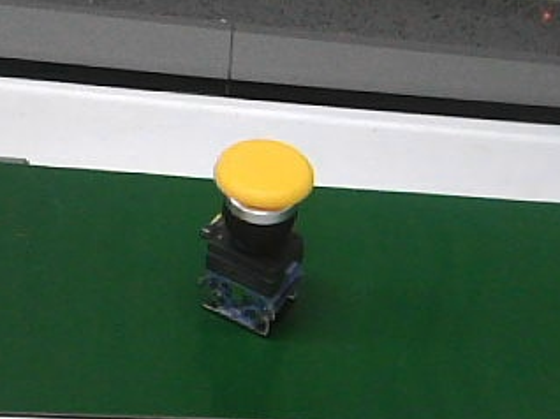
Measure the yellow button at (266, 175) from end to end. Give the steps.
Physical span: about 3.7 cm
Opposite edges: (215, 175), (312, 175)
Span in pixels = 312 - 215 = 97 px
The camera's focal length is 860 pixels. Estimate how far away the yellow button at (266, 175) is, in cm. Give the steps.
Depth = focal length * physical span / span in pixels = 860 * 3.7 / 97 = 32.8 cm
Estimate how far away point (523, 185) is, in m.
0.57
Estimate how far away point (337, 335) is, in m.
0.37
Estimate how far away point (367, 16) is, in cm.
55.7
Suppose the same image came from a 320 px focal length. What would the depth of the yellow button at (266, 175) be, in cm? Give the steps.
Depth = focal length * physical span / span in pixels = 320 * 3.7 / 97 = 12.2 cm
